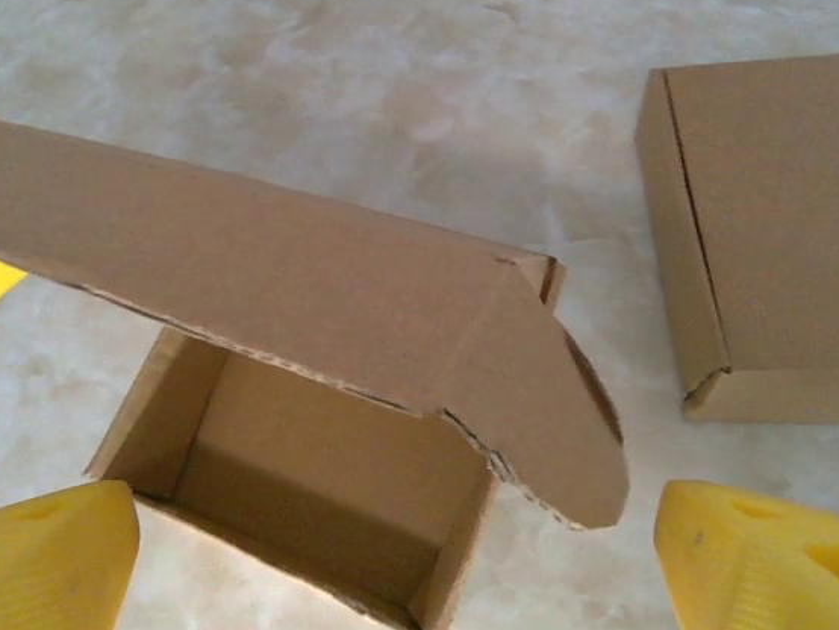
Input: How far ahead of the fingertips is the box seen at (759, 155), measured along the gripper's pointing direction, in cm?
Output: 18.7 cm.
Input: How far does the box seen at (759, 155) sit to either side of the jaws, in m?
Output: Right: 0.159 m.
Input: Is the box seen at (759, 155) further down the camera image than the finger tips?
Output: No.
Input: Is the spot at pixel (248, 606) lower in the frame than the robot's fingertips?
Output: Yes.
